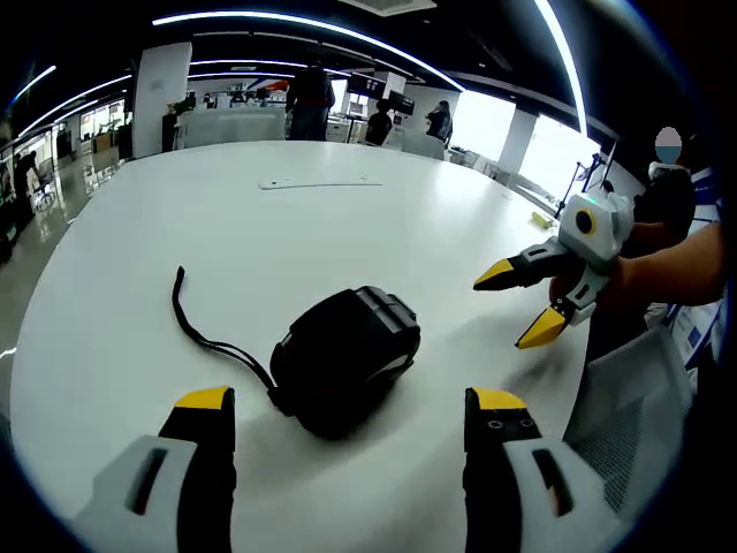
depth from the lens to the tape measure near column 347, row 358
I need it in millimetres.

104mm.

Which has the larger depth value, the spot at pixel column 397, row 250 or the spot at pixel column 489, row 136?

I'd go with the spot at pixel column 489, row 136.

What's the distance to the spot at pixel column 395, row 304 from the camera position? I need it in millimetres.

Roughly 131mm from the viewpoint.

